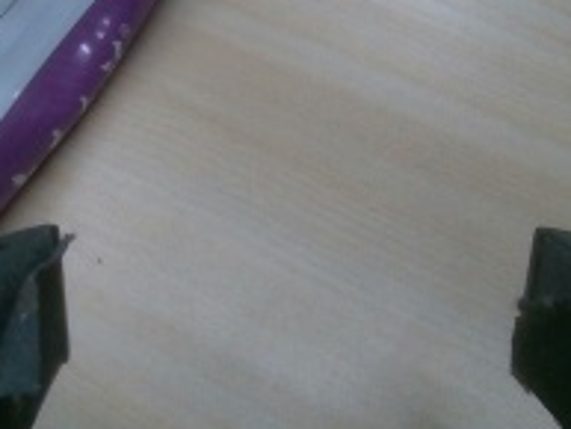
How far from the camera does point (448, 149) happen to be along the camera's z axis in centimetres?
16.0

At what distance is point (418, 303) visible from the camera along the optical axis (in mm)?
141

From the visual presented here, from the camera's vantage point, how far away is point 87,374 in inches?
5.07

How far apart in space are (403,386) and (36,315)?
79 mm

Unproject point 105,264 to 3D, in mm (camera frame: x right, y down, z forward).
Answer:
(-40, 11, 140)

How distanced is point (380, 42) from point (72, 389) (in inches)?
4.60

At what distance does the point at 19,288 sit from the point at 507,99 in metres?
0.135

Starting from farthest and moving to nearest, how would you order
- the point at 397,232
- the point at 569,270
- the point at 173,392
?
1. the point at 397,232
2. the point at 173,392
3. the point at 569,270

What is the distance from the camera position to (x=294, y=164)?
0.510ft

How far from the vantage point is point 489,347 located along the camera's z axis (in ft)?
0.451

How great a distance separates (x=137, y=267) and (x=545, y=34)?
4.98 inches

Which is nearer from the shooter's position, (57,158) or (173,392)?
(173,392)

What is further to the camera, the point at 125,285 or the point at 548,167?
the point at 548,167

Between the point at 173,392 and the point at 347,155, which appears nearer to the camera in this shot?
the point at 173,392

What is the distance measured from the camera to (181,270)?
0.462 ft

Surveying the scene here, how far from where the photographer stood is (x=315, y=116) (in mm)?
163

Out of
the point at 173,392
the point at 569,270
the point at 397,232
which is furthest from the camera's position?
the point at 397,232

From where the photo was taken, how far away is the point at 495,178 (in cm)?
15.7

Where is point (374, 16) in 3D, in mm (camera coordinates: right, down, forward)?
(24, -55, 180)

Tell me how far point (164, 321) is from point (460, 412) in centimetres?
6.3

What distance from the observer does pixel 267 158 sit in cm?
15.6

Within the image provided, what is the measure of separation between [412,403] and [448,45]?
9.6 centimetres

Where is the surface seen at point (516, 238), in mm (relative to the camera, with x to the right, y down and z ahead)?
(52, 5, 150)
